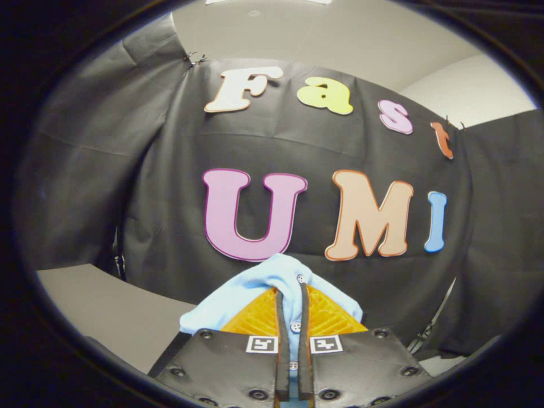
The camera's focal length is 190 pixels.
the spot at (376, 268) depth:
49.6 cm
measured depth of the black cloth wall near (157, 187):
55.0 cm
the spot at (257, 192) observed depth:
53.8 cm
